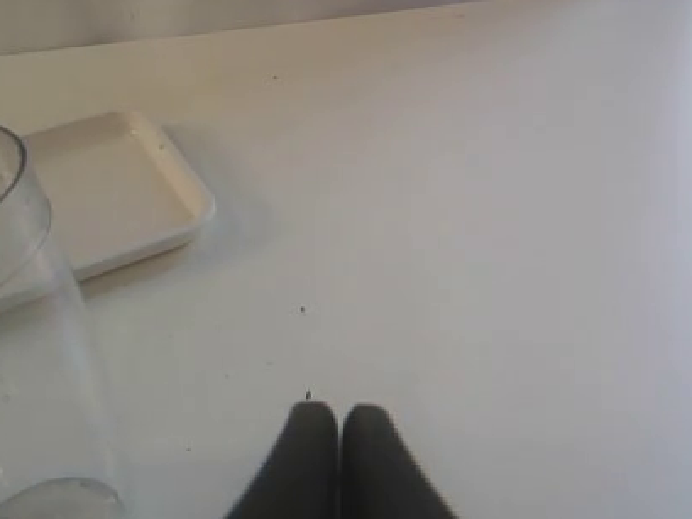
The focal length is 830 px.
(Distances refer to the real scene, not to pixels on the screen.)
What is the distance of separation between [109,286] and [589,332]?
0.245 m

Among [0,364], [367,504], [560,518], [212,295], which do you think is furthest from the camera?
[212,295]

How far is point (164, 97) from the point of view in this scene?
63.6 centimetres

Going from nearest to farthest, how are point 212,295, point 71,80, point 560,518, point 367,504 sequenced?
point 367,504, point 560,518, point 212,295, point 71,80

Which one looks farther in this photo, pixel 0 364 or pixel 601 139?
pixel 601 139

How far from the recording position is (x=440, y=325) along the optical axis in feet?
1.280

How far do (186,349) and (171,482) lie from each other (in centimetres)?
7.9

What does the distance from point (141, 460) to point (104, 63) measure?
457 mm

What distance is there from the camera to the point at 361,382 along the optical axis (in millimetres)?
365

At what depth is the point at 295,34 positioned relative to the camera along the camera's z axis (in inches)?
27.93

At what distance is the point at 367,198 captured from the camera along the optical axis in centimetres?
48.6

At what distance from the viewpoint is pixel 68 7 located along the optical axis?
2.319 ft

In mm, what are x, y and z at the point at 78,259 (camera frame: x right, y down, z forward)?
(-149, 0, 462)

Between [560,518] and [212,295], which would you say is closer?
[560,518]

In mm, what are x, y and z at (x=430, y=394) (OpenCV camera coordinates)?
(36, 57, 354)

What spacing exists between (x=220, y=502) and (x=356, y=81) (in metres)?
0.380

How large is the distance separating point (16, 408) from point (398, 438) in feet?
0.529

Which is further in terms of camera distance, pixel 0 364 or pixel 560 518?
pixel 560 518

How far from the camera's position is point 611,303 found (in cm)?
39.0

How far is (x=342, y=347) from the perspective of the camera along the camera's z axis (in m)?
0.384

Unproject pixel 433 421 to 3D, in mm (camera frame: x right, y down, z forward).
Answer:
(36, 67, 342)

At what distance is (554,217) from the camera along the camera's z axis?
451mm

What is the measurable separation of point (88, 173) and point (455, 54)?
28.8cm
